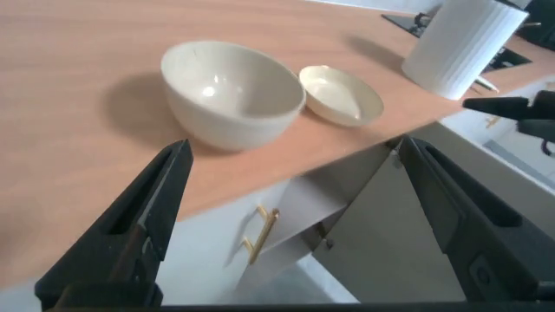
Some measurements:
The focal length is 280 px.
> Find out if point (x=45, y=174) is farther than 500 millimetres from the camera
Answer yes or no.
no
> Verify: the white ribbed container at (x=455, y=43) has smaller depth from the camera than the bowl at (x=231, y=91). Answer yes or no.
no
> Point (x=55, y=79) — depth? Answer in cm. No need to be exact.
28 centimetres
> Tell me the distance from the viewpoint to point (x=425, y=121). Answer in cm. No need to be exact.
50 centimetres
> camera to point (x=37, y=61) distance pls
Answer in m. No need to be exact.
0.30 metres
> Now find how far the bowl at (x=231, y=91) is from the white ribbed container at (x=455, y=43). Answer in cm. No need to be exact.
49 centimetres
